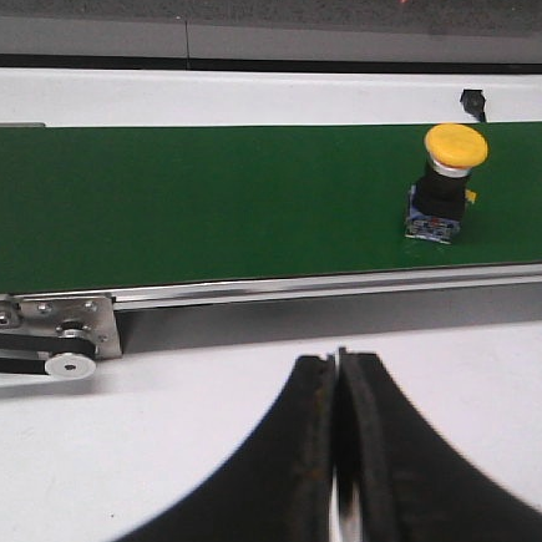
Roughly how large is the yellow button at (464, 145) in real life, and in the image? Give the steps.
Real size ~ 3.8 cm
Edges: (425, 145), (486, 145)
Size in the image = 486 - 425 = 61 px
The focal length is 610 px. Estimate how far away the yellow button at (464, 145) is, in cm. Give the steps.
Distance = focal length * real size / size in the image = 610 * 3.8 / 61 = 38.0 cm
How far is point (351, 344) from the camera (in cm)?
43.2
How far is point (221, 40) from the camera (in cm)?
61.2
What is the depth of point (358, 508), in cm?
8.4
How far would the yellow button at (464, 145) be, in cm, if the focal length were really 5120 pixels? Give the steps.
Distance = focal length * real size / size in the image = 5120 * 3.8 / 61 = 319.0 cm
